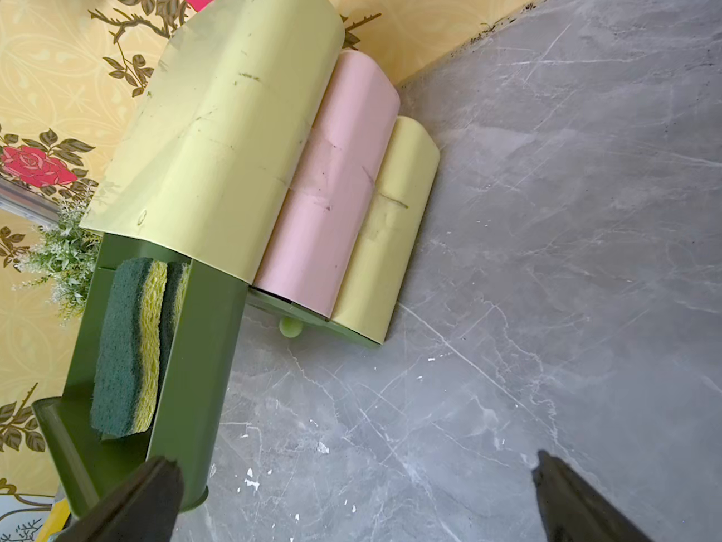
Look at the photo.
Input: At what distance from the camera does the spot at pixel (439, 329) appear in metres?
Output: 0.332 m
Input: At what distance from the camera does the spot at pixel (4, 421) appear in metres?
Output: 0.645 m
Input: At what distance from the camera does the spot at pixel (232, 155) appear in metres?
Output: 0.217 m
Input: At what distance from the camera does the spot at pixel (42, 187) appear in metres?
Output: 0.709 m
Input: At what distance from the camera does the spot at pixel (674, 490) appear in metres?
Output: 0.214 m
